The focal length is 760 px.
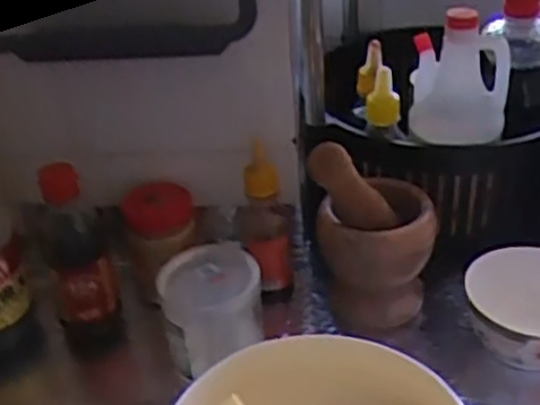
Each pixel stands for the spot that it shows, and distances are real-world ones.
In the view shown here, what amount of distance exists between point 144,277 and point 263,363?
213 mm

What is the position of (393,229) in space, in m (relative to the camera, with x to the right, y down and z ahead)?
(0.103, 0.022, 0.633)

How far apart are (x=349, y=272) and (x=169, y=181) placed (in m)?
0.185

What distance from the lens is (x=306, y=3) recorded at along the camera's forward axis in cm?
63.2

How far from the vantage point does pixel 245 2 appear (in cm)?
55.7

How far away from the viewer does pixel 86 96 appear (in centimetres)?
64.3

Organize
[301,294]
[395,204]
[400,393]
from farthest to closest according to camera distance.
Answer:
[301,294] > [395,204] > [400,393]

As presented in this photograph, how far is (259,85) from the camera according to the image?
26.42 inches

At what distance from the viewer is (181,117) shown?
0.635 metres

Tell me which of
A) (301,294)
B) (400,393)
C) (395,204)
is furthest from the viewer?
(301,294)

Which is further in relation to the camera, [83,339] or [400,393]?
[83,339]

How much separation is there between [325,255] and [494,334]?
6.08 inches

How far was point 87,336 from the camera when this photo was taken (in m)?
0.701

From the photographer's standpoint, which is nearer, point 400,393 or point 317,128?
point 400,393

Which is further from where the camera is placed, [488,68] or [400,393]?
[488,68]

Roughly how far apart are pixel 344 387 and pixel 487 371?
0.177 meters

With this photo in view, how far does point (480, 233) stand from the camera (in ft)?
2.444

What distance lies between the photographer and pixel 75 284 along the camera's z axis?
0.648 metres

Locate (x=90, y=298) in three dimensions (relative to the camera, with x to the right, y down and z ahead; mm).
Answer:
(-155, 83, 660)

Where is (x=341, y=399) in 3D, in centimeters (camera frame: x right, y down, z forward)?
(5.1, 14.1, 54.4)

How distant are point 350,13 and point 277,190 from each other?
0.249 m

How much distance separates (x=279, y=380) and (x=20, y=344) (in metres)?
0.306

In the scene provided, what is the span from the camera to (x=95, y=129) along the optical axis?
2.200 feet
